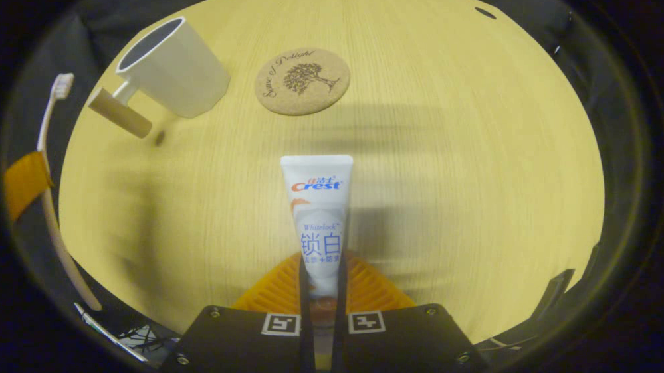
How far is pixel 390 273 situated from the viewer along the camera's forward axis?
0.520 feet

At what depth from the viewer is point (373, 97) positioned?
0.192 metres

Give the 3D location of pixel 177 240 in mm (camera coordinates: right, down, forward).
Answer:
(-156, 63, 176)

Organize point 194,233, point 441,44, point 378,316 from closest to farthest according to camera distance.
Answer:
point 378,316
point 194,233
point 441,44

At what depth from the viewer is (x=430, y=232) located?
0.162 metres

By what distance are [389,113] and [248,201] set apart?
6.07 inches

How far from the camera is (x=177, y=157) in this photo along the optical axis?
19.7cm

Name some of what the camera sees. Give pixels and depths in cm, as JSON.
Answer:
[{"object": "toothpaste", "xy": [317, 220], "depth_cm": 11.7}]

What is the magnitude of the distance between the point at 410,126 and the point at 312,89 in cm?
10.1

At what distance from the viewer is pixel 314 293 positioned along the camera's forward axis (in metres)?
0.122

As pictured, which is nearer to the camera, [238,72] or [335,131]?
[335,131]

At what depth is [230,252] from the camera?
0.558ft

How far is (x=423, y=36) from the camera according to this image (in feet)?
0.682

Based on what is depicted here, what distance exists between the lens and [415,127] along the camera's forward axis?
0.595ft

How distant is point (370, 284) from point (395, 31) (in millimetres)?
318

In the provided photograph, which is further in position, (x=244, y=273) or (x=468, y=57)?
(x=468, y=57)

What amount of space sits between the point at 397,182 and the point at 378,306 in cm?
11.5

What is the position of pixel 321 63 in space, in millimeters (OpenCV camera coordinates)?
(-9, -152, 204)
